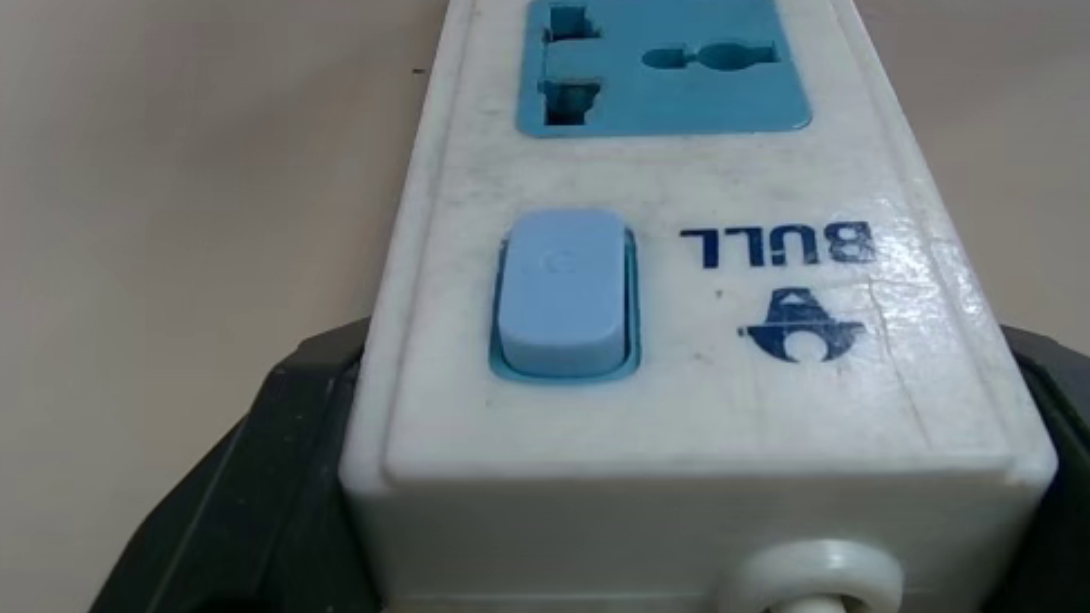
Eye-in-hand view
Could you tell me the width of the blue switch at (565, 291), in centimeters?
It measures about 1.1cm.

